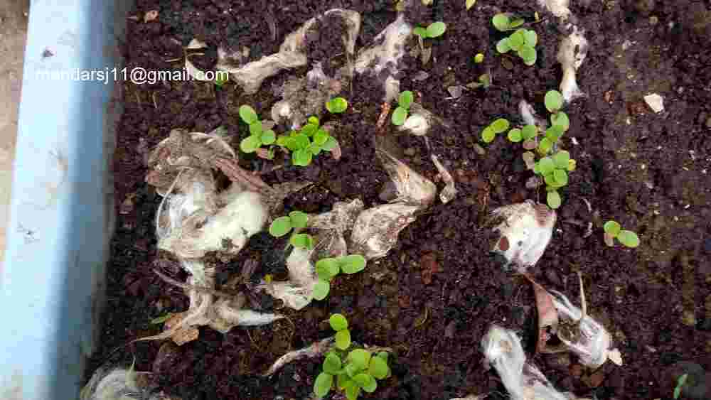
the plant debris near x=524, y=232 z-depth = 35 centimeters
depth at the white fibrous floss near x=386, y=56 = 37 centimeters
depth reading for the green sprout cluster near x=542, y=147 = 36 centimeters
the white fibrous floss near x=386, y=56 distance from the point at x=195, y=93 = 9 centimeters
